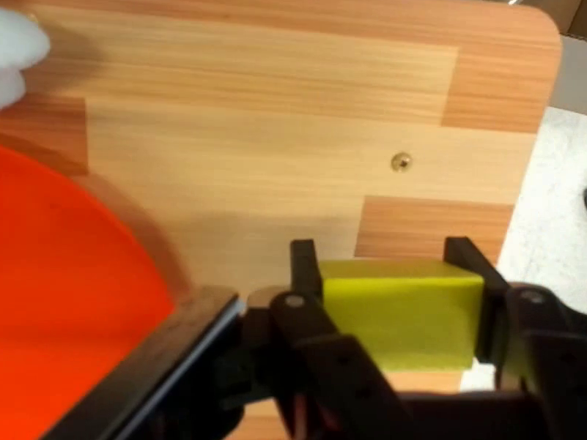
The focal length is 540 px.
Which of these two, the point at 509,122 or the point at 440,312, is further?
the point at 509,122

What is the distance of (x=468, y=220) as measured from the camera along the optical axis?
0.225 metres

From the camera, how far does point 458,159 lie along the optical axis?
0.698 ft

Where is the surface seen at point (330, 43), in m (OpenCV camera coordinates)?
(0.013, -0.063, 0.190)

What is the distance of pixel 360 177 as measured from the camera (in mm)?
213

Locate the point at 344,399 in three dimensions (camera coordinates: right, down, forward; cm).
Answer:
(0.8, 2.9, 8.6)

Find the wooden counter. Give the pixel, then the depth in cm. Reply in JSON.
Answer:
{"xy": [266, 156], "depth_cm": 20.6}

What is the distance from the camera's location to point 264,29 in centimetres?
18.6

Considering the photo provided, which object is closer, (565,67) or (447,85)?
(447,85)

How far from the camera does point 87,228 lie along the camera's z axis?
8.27 inches

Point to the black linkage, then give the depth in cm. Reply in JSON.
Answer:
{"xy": [339, 362], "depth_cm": 9.6}

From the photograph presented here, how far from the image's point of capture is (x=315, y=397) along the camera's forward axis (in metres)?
0.092

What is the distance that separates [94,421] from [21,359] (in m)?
0.174

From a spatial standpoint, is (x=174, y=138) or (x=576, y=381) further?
(x=174, y=138)

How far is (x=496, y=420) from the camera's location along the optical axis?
9.1 cm

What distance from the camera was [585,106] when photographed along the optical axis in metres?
0.524

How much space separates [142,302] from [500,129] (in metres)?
0.160

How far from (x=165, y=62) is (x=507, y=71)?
12.4cm

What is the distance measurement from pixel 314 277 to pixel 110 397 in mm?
60
